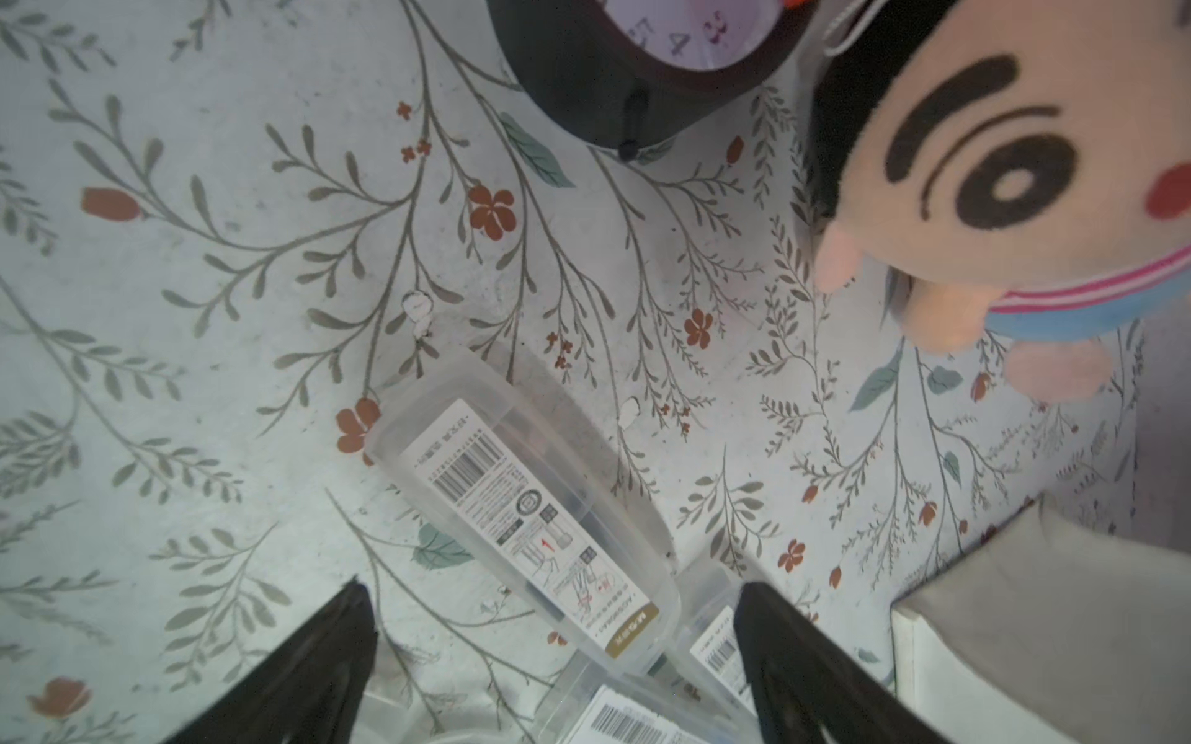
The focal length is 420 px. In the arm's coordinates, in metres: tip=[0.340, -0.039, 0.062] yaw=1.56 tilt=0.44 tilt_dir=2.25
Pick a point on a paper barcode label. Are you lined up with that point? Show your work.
Paper barcode label: pixel (456, 456)
Where the gripper would land: (520, 506)
Error right in the picture ≈ -0.019 m
Error up in the picture ≈ 0.018 m
Picture right, in the arm's axes = (cos(yaw), sin(yaw)) = (cos(1.56), sin(1.56)) = (0.011, 1.000)
Picture up, in the arm's axes = (-sin(yaw), cos(yaw)) = (-1.000, 0.011)
Move = error right * picture right + error up * picture up = -0.019 * (0.011, 1.000) + 0.018 * (-1.000, 0.011) = (-0.018, -0.019) m
Target = tip + move = (0.340, -0.039) + (-0.018, -0.019) = (0.322, -0.058) m
Length of the move = sqrt((-0.018)^2 + (-0.019)^2) = 0.026 m
Lined up (within 0.02 m)? 0.026 >= 0.02, so no
